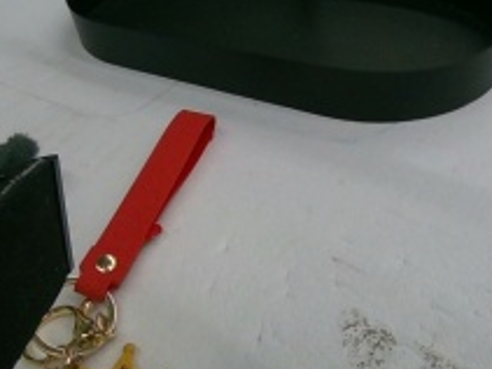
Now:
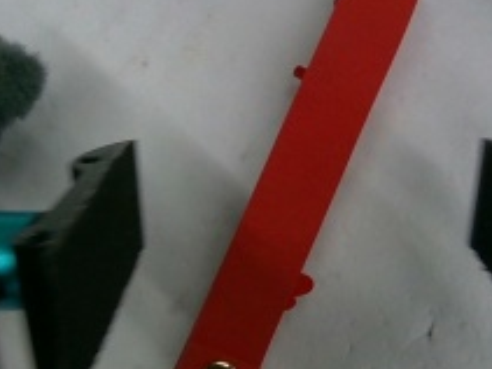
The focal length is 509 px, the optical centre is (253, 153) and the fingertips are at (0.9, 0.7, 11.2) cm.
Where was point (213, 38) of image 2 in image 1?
[122, 153]
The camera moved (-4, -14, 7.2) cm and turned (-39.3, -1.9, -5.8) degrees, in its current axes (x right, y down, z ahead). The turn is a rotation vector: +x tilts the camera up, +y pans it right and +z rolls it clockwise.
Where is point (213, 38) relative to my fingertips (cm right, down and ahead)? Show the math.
In image 1: (122, 153)
Lens distortion: small
Corrected for the turn = (122, 153) rotated by (39.3, 1.9, 5.8) degrees = (127, -280)
Parallax in y = -280 - 38 = -318 px
Pixels from centre = -280 - 153 = -433 px
Depth = (focal length × move down - pixels from centre × move ahead) / parallax = (509 × (-14) - (-433) × 7.2) / (-318) = (-7126 - (-3117.6)) / (-318) = -4008.4 / (-318) = 12.6 cm
Right of the camera = (x - centre x) × depth / focal length = (213 - 253) × 12.6 / 509 = -1.0 cm
Down from the camera = (y - centre y) × depth / focal length = (38 - 153) × 12.6 / 509 = -2.8 cm
Offset = (right, down, depth) - fingertips = (-1.0, -2.8, 12.6) - (0.9, 0.7, 11.2) = (-1.9, -3.5, 1.4) cm
If I closed now, would that point be between the fingertips? no
